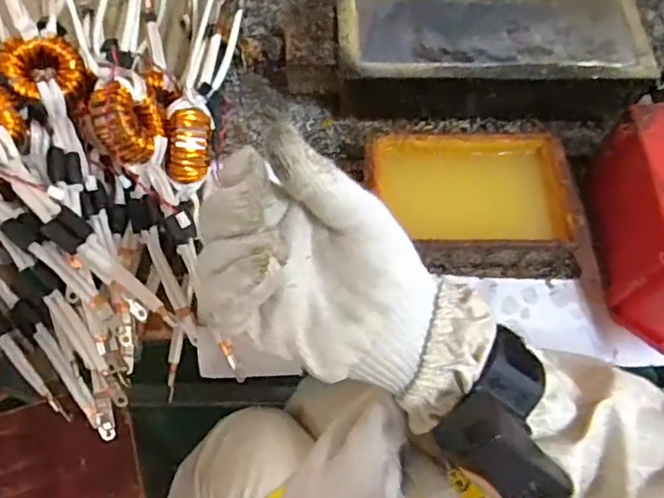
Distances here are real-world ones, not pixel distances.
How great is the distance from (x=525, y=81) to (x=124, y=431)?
585 mm

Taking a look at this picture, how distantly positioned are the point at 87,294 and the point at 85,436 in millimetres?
227

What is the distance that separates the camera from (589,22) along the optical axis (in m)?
0.665

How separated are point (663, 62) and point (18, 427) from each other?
82.4 centimetres

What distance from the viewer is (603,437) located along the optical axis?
294 millimetres

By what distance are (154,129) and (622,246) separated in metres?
0.484

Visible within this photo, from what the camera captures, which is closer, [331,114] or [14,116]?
[14,116]

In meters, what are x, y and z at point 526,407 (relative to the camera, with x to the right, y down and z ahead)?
(0.097, 0.079, 0.295)

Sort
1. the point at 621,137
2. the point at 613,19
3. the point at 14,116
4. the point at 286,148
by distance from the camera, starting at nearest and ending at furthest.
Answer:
1. the point at 286,148
2. the point at 14,116
3. the point at 621,137
4. the point at 613,19

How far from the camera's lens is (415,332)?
28.3 centimetres

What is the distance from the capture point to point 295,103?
0.706 m

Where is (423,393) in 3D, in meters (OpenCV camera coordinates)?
(0.044, 0.070, 0.287)

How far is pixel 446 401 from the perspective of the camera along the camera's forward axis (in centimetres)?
28.8

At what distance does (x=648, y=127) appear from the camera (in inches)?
22.22

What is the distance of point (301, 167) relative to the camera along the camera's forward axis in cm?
27.1

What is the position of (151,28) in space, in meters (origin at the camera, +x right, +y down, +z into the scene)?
(-0.220, -0.268, 0.717)

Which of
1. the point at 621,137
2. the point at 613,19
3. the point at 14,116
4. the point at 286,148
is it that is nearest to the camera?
the point at 286,148

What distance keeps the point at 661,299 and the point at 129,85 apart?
1.737 feet

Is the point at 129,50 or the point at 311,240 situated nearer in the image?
the point at 311,240

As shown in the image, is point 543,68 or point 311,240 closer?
point 311,240

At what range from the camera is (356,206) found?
11.00 inches

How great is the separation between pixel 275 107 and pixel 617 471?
538 mm

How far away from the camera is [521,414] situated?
0.296 meters
